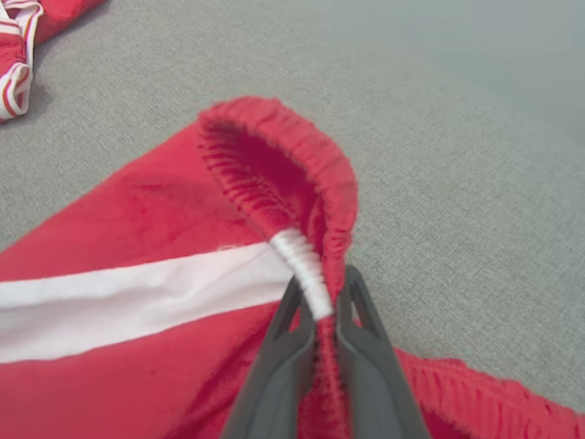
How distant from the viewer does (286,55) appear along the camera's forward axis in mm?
282

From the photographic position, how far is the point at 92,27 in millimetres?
327

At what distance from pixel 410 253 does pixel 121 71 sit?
0.239 meters

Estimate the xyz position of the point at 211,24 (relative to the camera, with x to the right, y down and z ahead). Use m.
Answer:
(-0.063, -0.152, 0.319)

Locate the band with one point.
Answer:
(308, 276)

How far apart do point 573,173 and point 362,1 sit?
53.2cm

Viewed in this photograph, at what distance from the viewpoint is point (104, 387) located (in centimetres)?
15.3

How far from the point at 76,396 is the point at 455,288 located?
0.549 feet

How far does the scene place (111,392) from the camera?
151 millimetres

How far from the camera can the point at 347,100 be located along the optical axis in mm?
248

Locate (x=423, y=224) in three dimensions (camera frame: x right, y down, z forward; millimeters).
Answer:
(68, 3, 197)

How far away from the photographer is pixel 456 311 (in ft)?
0.556

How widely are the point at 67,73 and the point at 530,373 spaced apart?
0.342m

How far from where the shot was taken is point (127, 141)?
0.808 ft

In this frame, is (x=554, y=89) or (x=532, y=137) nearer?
(x=532, y=137)

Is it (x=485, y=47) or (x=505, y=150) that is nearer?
(x=505, y=150)

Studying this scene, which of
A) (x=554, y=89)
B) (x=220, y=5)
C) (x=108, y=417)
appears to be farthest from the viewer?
(x=554, y=89)

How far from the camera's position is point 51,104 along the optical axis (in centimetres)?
27.6
